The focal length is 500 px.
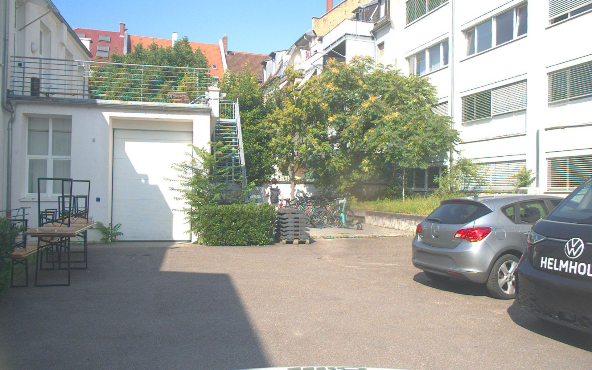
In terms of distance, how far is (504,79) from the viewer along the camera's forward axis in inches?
829

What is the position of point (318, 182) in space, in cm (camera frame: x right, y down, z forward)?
(88, 4, 2570)

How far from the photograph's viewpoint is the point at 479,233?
7218mm

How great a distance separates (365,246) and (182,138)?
671 centimetres

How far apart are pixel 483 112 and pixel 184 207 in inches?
636

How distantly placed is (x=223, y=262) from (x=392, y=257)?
400cm

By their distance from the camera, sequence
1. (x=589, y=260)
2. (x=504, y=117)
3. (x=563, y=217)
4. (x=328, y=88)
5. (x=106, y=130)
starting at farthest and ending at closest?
(x=328, y=88) > (x=504, y=117) > (x=106, y=130) > (x=563, y=217) > (x=589, y=260)

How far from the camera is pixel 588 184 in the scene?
595 centimetres

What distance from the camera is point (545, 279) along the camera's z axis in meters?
5.32

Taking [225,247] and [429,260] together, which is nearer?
[429,260]

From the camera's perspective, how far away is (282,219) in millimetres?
14462

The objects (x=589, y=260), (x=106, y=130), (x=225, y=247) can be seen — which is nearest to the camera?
(x=589, y=260)

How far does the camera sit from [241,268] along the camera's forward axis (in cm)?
962

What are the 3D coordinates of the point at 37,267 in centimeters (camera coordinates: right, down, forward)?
(-479, 149, 905)

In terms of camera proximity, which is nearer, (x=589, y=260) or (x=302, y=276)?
(x=589, y=260)

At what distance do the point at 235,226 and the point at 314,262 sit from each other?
348 centimetres

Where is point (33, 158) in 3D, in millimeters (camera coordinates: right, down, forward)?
(-7918, -671, 14727)

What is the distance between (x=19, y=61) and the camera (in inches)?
636

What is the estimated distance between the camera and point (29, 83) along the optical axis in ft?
54.3

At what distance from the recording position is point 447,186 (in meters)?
20.8

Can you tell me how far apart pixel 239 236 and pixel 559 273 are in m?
9.44

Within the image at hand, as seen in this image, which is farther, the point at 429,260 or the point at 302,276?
the point at 302,276

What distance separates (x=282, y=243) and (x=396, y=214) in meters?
6.10
